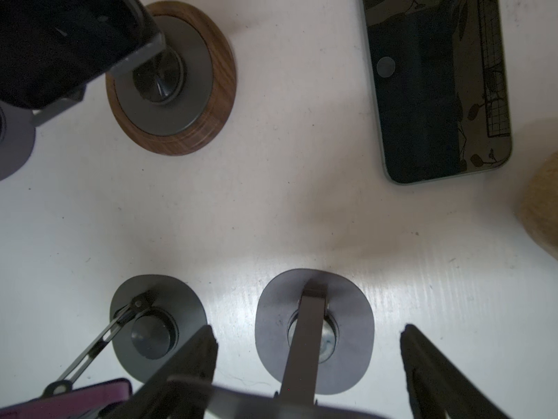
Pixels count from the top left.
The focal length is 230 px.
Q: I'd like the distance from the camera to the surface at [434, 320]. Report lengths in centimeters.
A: 13.9
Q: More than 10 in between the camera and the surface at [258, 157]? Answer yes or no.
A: No
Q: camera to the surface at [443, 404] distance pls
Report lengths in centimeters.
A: 6.1
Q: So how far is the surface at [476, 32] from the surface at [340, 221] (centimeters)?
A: 12.5
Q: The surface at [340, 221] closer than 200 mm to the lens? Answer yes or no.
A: Yes
